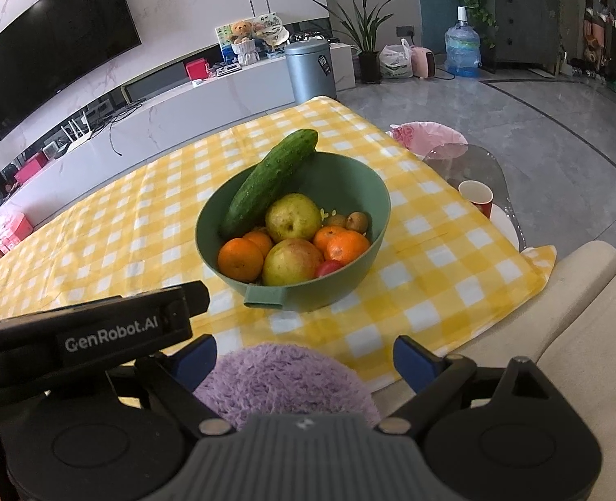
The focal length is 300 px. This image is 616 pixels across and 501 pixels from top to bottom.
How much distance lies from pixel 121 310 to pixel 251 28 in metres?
1.968

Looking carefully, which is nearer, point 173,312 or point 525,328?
point 173,312

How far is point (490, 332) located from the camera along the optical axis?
0.872 ft

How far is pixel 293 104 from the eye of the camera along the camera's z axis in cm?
170.5

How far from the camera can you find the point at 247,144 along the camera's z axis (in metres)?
0.573

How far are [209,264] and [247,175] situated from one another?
0.136 m

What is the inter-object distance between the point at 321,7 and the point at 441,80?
95.6 cm

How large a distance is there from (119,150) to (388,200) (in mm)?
1800

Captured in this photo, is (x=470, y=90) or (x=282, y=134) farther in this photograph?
(x=470, y=90)

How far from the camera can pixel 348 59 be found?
1.614 m

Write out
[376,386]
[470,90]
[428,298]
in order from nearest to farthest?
[376,386], [428,298], [470,90]

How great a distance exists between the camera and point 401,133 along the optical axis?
86.7 cm

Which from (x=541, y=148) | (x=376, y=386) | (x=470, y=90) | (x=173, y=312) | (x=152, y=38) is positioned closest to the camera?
(x=173, y=312)

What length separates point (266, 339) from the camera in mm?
291

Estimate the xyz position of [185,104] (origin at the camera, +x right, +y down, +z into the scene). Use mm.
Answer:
(-689, -835, 1505)

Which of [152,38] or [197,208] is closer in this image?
[197,208]

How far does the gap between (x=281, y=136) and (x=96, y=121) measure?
1.742m

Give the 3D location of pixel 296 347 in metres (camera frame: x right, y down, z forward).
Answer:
(-0.008, 0.064, 0.197)

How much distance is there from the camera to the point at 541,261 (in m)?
0.354

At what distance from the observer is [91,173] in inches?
59.14

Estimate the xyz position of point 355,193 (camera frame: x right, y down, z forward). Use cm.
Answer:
(5.4, -6.5, 34.6)

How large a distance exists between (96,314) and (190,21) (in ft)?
6.538

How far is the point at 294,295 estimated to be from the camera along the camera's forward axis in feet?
0.803
